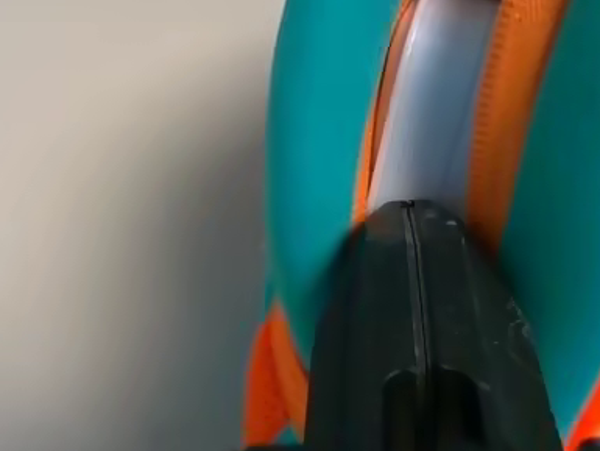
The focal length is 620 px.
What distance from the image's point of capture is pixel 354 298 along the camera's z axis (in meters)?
0.092

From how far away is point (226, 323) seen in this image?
0.263 meters

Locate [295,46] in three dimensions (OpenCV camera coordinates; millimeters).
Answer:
(-1, -30, 103)

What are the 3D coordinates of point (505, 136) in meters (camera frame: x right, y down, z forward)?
(0.033, -0.014, 0.095)

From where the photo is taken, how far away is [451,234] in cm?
10.5

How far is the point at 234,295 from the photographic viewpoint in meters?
0.271

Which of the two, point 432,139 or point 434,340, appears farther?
point 432,139

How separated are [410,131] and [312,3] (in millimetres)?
31

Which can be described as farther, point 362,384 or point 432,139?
point 432,139

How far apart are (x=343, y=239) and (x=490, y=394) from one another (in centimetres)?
4.6

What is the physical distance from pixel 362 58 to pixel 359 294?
0.040 metres

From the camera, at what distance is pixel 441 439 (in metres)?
0.072

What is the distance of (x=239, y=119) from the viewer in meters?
0.337

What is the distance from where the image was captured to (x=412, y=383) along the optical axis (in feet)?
0.250

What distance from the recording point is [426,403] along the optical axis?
0.245 feet

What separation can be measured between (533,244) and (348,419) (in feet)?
0.140

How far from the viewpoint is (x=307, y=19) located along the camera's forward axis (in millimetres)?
101

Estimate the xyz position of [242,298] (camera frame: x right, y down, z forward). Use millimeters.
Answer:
(-24, 32, 272)
